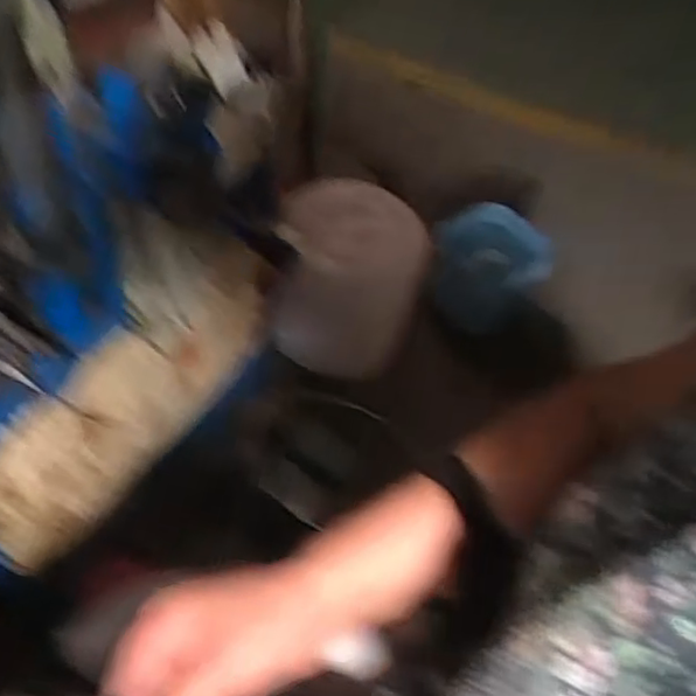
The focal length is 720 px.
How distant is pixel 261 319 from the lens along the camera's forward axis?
1270 mm

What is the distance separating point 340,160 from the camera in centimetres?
188.1

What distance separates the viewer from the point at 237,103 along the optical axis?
39.47 inches

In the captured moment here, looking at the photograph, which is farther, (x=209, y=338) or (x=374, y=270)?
(x=374, y=270)

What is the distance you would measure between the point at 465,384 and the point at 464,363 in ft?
0.154

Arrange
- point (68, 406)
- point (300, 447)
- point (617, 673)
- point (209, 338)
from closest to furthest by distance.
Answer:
point (617, 673), point (68, 406), point (209, 338), point (300, 447)

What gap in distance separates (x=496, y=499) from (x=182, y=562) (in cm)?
94.8

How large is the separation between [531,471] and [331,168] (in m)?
1.566

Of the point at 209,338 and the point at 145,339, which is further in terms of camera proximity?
the point at 209,338

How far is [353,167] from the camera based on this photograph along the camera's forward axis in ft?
6.297

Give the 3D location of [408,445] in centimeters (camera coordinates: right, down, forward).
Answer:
(12.1, 20.0, 150.2)

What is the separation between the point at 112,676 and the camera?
36.7cm

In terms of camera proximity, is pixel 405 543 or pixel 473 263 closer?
pixel 405 543

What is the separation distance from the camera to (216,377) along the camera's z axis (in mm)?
1251

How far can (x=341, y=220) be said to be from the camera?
1.420m

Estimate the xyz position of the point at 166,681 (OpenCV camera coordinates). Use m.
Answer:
(-0.095, 0.172, 0.372)

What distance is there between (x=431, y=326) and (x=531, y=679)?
134.5cm

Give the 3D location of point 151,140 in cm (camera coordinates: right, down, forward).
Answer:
(-17.7, -18.5, 63.5)

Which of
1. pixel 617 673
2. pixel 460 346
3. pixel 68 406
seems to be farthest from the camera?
pixel 460 346

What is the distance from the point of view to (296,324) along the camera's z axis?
1.457 metres

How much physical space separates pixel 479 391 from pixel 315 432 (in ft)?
1.225

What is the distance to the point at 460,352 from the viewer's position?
1.600m

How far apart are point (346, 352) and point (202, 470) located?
386 mm
